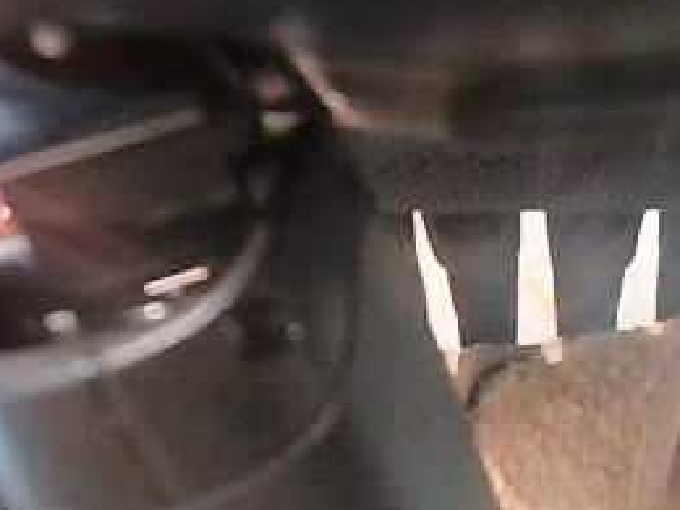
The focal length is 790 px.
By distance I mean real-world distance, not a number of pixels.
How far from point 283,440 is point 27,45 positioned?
1.20 inches

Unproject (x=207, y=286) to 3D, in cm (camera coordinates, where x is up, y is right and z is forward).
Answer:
(-0.2, -0.9, 5.9)

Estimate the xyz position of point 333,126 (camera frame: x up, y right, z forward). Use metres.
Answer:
(0.010, 0.000, 0.067)

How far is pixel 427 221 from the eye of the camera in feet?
0.357

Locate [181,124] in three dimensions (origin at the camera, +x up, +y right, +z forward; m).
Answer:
(0.009, -0.011, 0.064)

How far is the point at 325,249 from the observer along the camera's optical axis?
64 mm

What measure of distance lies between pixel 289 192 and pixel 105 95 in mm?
13

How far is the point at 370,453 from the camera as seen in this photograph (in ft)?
0.204

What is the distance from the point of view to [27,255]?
0.062 meters

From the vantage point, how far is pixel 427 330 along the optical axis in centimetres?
7.5

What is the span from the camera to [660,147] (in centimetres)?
6.6

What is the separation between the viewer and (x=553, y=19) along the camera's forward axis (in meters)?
0.055

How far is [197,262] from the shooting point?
0.061 metres

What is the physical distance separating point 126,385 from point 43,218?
0.017m

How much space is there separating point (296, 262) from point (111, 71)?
0.056 ft

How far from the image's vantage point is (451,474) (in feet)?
0.239

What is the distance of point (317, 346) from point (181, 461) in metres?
0.012
